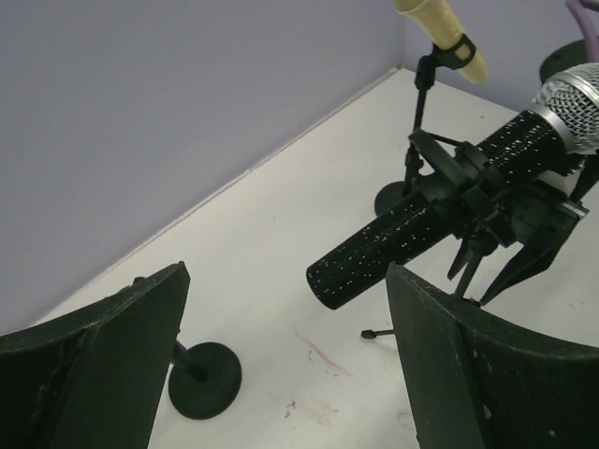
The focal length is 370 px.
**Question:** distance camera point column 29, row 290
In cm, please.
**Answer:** around 61.9cm

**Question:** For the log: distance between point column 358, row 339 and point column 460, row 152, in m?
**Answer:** around 0.397m

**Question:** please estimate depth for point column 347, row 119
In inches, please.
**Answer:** around 35.2in

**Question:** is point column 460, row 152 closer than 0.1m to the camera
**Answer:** no

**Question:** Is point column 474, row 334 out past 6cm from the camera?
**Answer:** yes

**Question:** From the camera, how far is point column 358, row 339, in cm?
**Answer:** around 56.2cm

